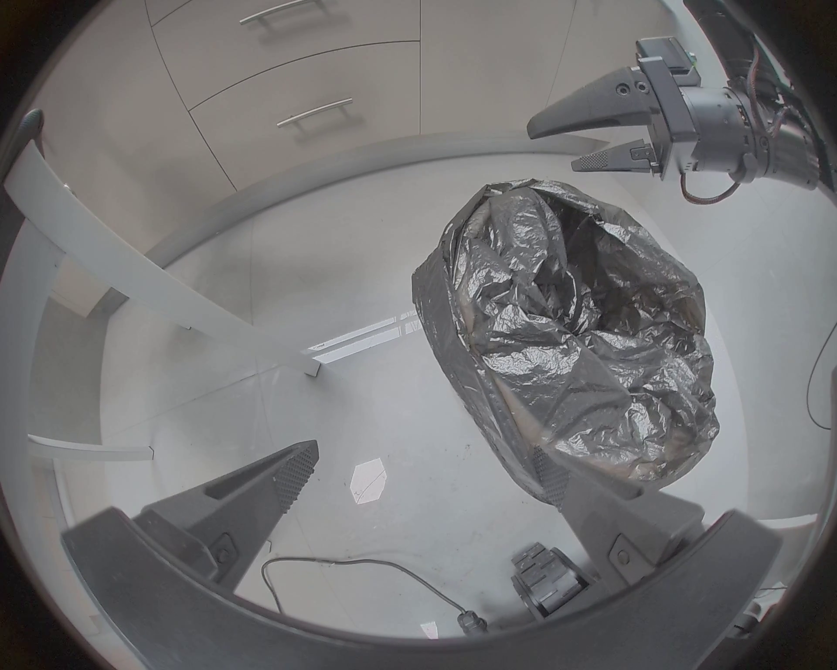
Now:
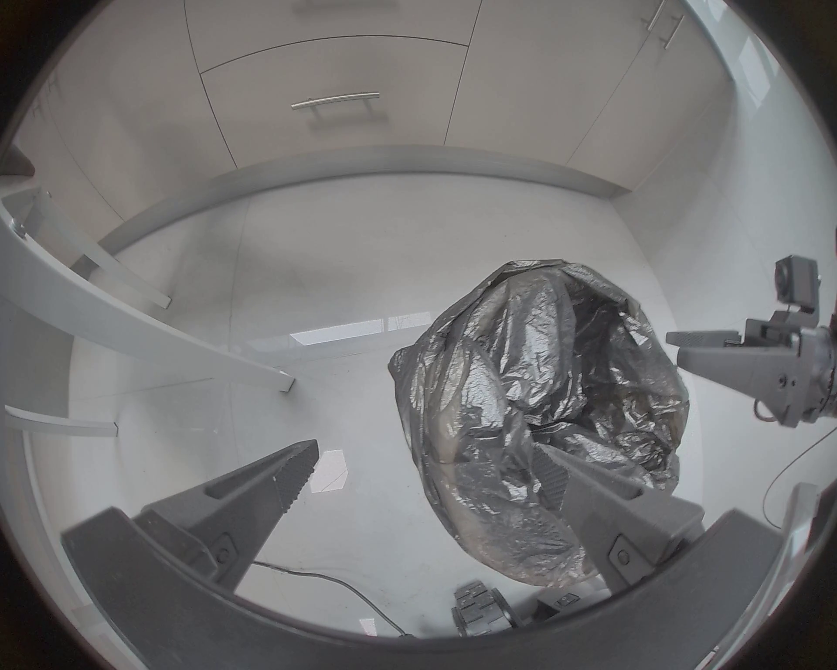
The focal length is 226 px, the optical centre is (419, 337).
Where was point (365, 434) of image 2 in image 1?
[396, 404]
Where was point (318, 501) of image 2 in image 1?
[360, 481]
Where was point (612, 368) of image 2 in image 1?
[610, 274]
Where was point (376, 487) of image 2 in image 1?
[415, 456]
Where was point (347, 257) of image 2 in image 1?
[352, 249]
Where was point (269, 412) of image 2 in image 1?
[300, 400]
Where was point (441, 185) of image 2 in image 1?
[426, 172]
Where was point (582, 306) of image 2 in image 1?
[564, 220]
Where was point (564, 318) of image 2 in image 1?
[548, 220]
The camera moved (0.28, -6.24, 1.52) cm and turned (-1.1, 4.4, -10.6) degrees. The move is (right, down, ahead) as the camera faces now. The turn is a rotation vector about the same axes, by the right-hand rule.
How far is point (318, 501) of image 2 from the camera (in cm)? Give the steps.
In image 1: (360, 481)
Lens distortion: too large to triangulate
Depth ≈ 28.5 cm
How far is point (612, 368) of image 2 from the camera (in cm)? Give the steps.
In image 1: (610, 274)
Lens distortion: too large to triangulate
Depth ≈ 16.3 cm
